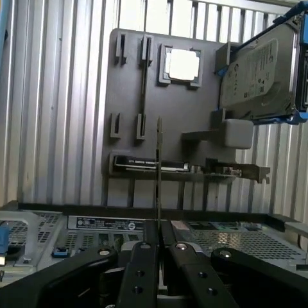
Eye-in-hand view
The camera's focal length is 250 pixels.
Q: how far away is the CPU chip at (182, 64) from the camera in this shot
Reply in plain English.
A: Maybe 363 mm.
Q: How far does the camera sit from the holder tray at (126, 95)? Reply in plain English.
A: 362 mm or so.
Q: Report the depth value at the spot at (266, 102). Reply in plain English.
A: Roughly 283 mm.
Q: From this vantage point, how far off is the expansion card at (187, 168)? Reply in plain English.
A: It's roughly 309 mm from the lens.
